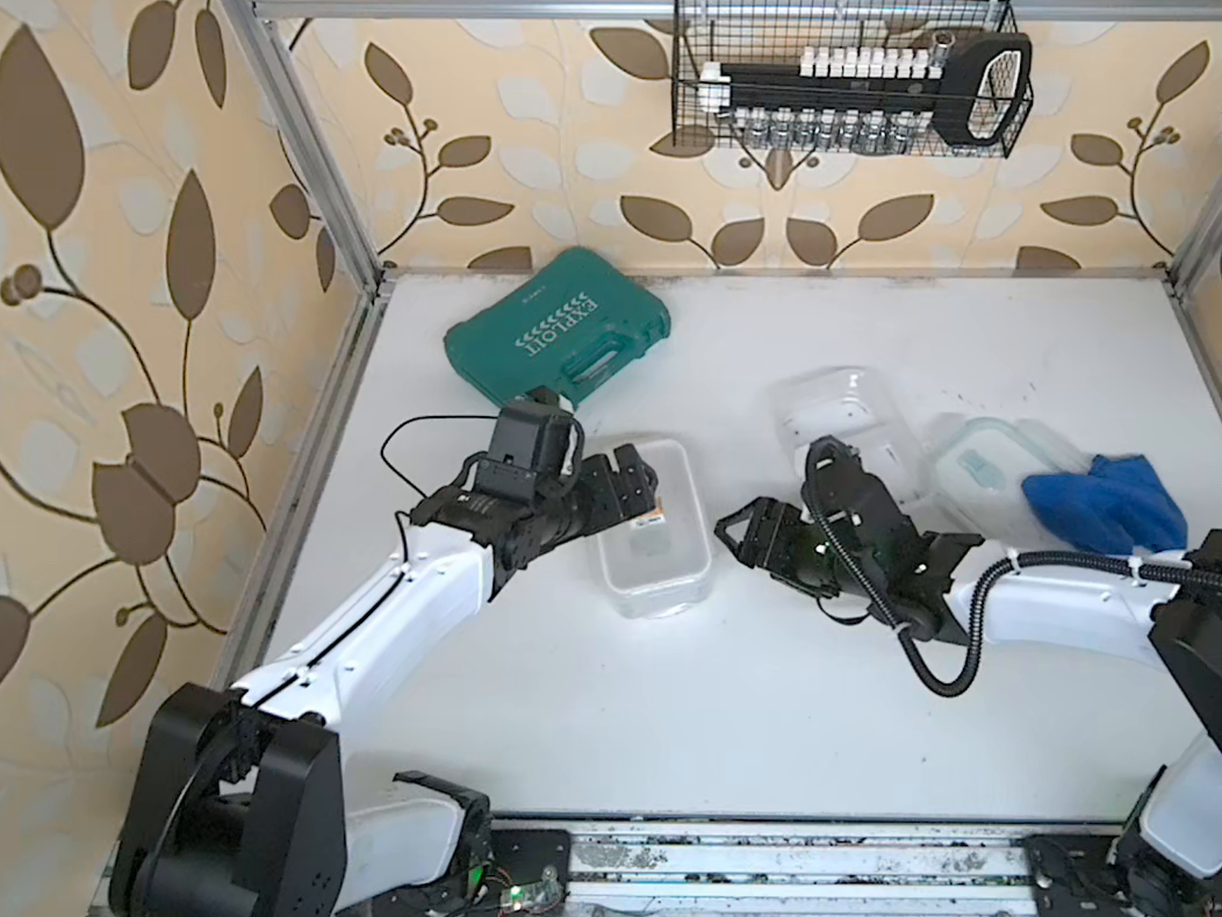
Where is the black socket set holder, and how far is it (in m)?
(838, 95), 0.864 m
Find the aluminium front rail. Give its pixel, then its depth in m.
(623, 882), 0.763 m
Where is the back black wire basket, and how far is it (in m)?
(861, 56), 0.827 m
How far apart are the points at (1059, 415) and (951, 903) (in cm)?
56.9
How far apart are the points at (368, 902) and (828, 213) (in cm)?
92.6
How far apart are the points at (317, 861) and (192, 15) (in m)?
0.84
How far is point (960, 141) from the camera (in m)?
0.90
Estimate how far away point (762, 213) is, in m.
1.19
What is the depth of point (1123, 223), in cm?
120.1
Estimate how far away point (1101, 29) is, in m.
0.98
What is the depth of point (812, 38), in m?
0.95
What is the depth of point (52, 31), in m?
0.70
